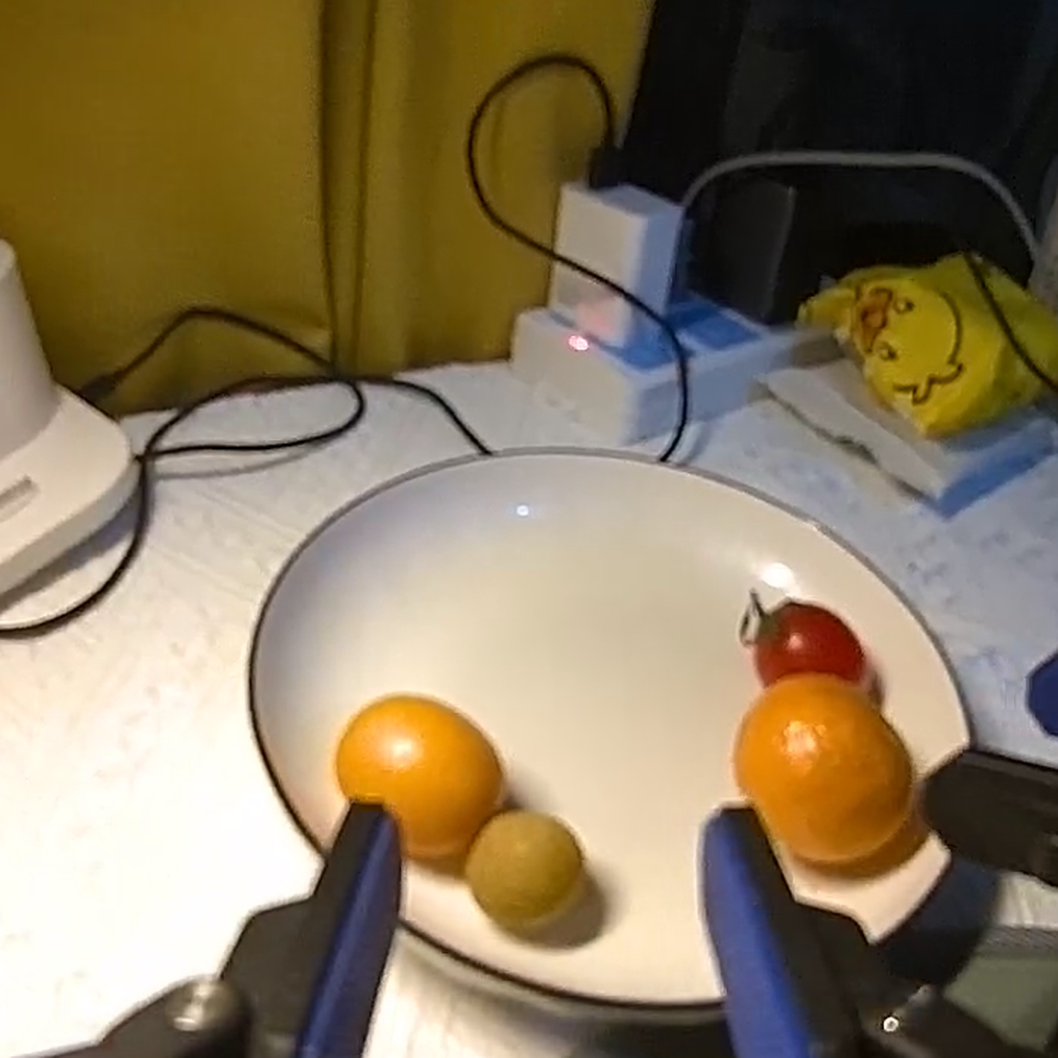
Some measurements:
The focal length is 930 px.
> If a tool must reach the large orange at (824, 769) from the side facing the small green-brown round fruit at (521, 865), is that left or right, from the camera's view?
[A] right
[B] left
B
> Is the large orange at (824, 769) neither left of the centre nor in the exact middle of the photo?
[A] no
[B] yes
B
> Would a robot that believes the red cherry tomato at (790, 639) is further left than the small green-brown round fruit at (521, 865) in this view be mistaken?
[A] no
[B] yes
B
